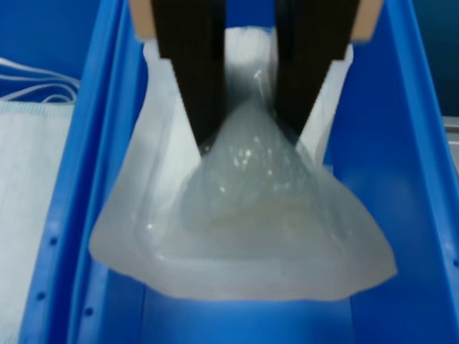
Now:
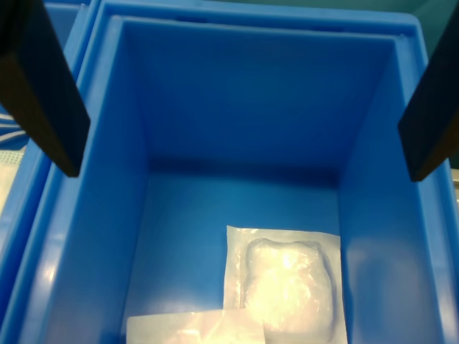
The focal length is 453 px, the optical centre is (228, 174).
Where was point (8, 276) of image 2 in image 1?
[86, 175]
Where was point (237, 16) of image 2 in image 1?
out of view
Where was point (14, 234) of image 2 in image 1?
[87, 143]
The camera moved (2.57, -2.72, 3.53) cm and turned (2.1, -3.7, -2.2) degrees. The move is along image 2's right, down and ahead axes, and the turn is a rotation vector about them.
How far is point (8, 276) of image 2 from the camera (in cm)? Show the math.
In image 1: (86, 175)
Lens distortion: small
Without the rotation = (86, 175) rotated by (-2.1, 3.7, 2.2) degrees = (117, 187)
Parallax in x = 117 - 8 = 109 px
Pixels from centre = 117 - 228 = -111 px
Depth = (focal length * move right - pixels from centre * move ahead) / parallax = (453 * 2.57 - (-111) * 3.53) / 109 = (1164.21 - (-391.83)) / 109 = 1556.04 / 109 = 14.3 cm
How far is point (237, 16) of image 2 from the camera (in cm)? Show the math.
In image 1: out of view, so can't triangulate
Depth: about 20.2 cm
